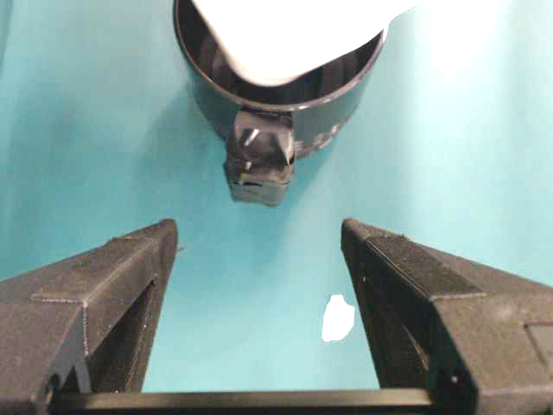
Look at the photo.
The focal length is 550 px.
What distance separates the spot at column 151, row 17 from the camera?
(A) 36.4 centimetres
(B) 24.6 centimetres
B
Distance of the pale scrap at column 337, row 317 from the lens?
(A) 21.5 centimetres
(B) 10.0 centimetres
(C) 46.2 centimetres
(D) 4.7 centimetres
A
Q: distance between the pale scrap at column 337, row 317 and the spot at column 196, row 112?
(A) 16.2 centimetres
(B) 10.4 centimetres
B
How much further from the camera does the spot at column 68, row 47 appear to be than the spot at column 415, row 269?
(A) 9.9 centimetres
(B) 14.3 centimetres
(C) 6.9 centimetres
B
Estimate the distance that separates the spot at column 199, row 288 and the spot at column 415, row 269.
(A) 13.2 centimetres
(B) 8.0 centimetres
A
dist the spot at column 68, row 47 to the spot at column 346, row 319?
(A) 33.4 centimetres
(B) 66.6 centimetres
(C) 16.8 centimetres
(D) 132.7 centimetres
C
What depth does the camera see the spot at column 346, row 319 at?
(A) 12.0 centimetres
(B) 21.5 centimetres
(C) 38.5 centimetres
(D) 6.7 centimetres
B
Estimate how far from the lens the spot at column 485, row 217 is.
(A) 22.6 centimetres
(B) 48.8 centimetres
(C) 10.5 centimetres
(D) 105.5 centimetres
A
